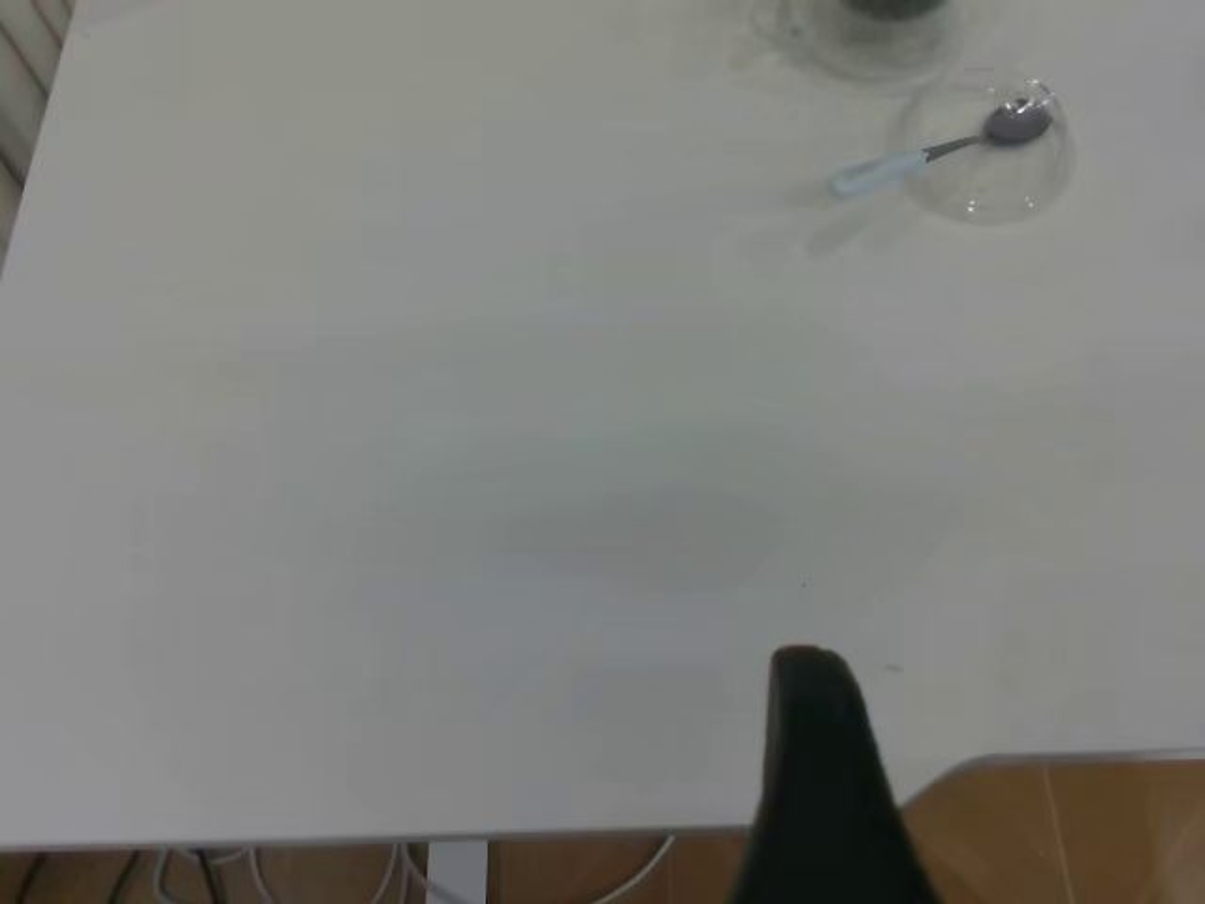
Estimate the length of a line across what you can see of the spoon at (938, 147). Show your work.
True size ≈ 12.0 cm
Edge pixels: (828, 182), (1047, 113)
Size in pixels = √((1047 - 828)² + (182 - 113)²) = 230 px
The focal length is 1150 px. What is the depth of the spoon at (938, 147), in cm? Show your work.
Depth = focal length · true size / size in pixels = 1150 · 12.0 / 230 = 60.0 cm
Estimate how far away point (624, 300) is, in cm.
54.8
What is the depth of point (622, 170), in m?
0.581
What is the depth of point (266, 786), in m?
0.454
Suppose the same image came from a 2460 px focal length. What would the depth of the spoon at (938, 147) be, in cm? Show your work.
Depth = focal length · true size / size in pixels = 2460 · 12.0 / 230 = 128.3 cm
